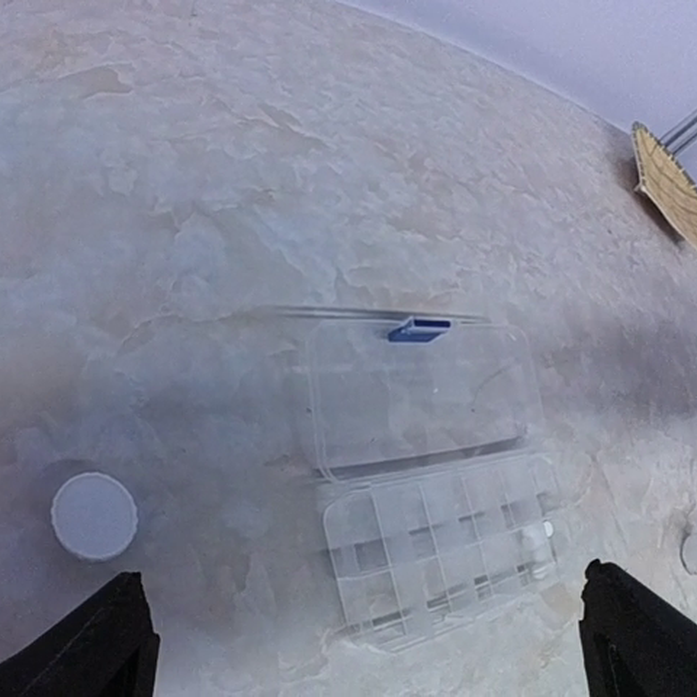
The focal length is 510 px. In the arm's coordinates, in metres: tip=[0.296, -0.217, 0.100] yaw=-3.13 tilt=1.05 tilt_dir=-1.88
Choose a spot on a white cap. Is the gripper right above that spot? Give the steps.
White cap: pixel (95, 519)
Going straight down, the gripper lands at: (242, 606)
Error right in the picture: about -0.056 m
Error up in the picture: about 0.024 m
Picture right, in the arm's axes = (cos(yaw), sin(yaw)) = (cos(-3.13), sin(-3.13)) = (-1.000, -0.012)
Picture up, in the arm's axes = (-sin(yaw), cos(yaw)) = (0.012, -1.000)
Move = error right * picture right + error up * picture up = -0.056 * (-1.000, -0.012) + 0.024 * (0.012, -1.000) = (0.056, -0.023) m
New position = tip + move = (0.296, -0.217) + (0.056, -0.023) = (0.352, -0.240) m
Distance to move = sqrt(0.056^2 + (-0.023)^2) = 0.061 m
Lined up (within 0.02 m)? 0.061 >= 0.02, so no
